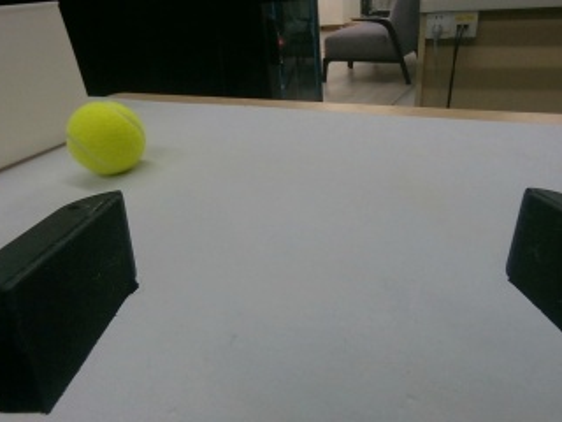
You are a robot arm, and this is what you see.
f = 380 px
I want to know how far the spot at x=64, y=255 is from the spot at x=531, y=25. Use meters. 1.69 m
From the camera's viewpoint, is the spot at x=380, y=262 closer in than the spot at x=531, y=25? Write 1 for yes and 0 for no. 1
Range to the spot at x=308, y=50 (meters)? 2.08 m
